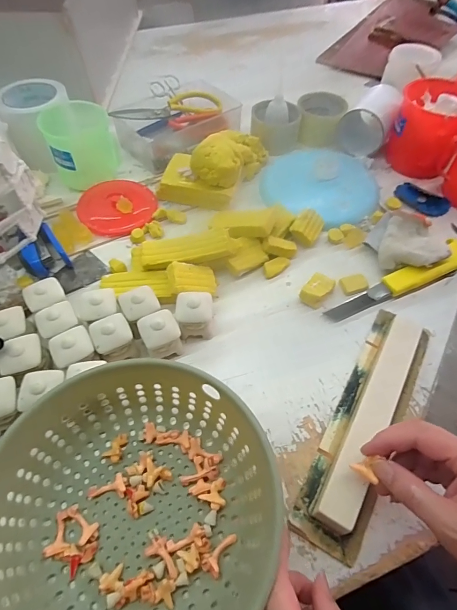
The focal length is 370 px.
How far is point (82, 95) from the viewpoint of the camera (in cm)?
69.1

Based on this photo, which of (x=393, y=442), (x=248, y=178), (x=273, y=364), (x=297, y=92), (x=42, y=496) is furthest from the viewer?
(x=297, y=92)

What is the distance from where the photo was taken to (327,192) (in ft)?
1.921

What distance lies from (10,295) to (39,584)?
1.001 ft

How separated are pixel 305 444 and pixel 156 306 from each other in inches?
8.53

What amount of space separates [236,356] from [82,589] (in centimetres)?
25.1

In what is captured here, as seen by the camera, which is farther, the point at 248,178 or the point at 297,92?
the point at 297,92

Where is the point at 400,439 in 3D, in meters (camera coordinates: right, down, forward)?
(0.139, 0.109, 0.297)

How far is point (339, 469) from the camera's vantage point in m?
0.329

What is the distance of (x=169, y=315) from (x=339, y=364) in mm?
204

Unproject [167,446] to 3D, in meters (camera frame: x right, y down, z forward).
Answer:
(-0.061, 0.141, 0.366)

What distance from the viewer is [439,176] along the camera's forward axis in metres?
0.581

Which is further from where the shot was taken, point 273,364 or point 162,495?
point 273,364

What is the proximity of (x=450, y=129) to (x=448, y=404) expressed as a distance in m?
0.403

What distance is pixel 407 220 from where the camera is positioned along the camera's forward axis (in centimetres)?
52.7

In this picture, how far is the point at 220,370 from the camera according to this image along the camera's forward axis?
41.7 cm

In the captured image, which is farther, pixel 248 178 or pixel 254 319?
pixel 248 178

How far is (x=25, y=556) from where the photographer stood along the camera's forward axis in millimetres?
301

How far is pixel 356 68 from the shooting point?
84.0 centimetres

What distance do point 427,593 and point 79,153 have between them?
2.604ft

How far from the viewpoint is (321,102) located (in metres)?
0.709

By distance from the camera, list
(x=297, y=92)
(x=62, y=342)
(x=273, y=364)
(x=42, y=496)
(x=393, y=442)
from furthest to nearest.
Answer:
1. (x=297, y=92)
2. (x=273, y=364)
3. (x=62, y=342)
4. (x=42, y=496)
5. (x=393, y=442)

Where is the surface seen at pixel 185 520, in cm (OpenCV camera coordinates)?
(-3.9, 19.3, 32.9)
